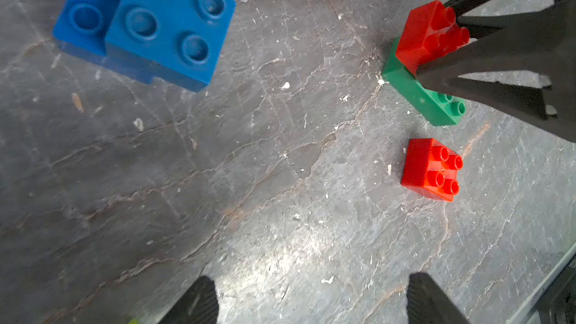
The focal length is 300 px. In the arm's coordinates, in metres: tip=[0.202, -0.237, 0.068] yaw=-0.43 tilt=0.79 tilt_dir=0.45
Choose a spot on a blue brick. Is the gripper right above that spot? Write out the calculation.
Blue brick: at (168, 29)
Spot straight below the gripper: (244, 251)
Gap right in the image ≈ -0.042 m
Gap up in the image ≈ 0.080 m
Image right, in the arm's axes = (cos(yaw), sin(yaw)) = (cos(-0.43), sin(-0.43)) = (0.909, -0.417)
Image up, in the arm's axes = (-sin(yaw), cos(yaw)) = (0.417, 0.909)
Move = gap right · image right + gap up · image up = -0.042 · (0.909, -0.417) + 0.080 · (0.417, 0.909) = (-0.005, 0.090) m
Goal = tip + move = (0.202, -0.237) + (-0.005, 0.090) = (0.197, -0.147) m
Length of the move = √((-0.005)² + 0.090²) = 0.090 m
Lined up (within 0.02 m)? 0.090 ≥ 0.02, so no
